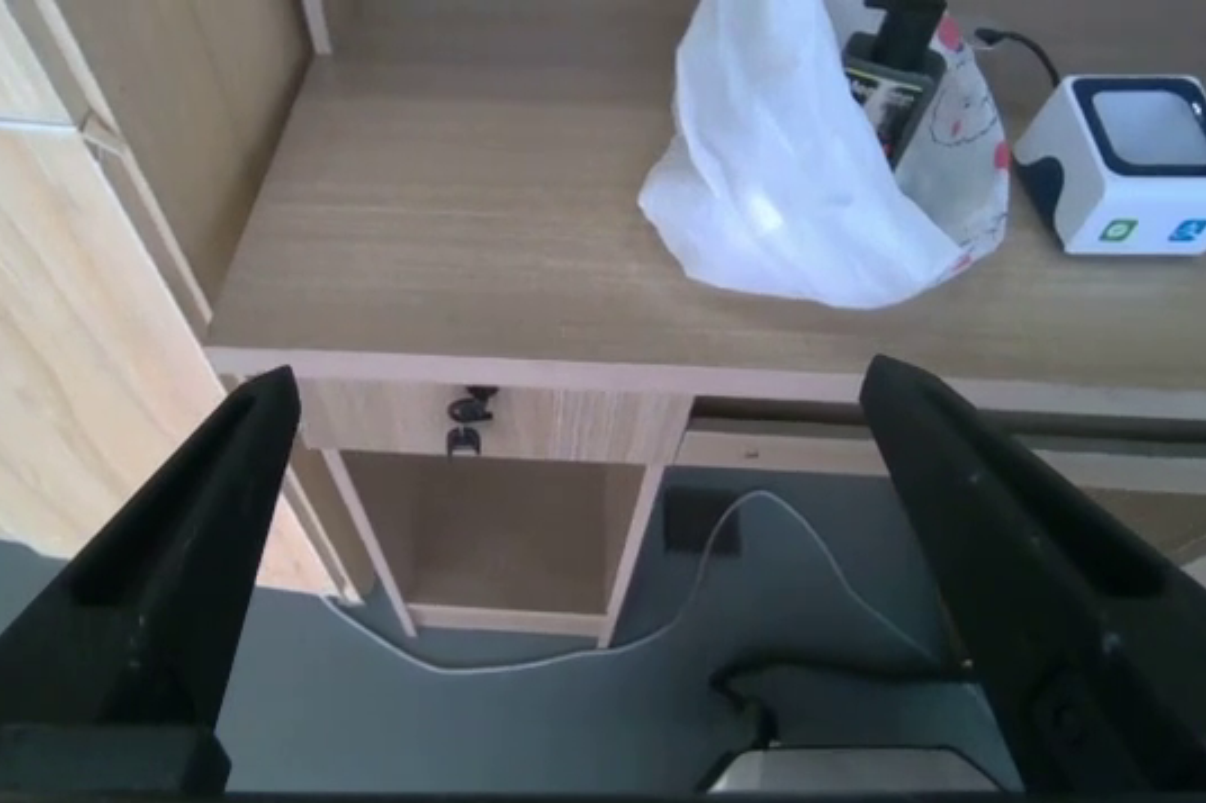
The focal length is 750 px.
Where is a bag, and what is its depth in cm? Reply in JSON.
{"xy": [786, 217], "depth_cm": 42.9}
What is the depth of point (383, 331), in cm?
46.0
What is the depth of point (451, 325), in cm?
46.2
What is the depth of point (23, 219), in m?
0.469
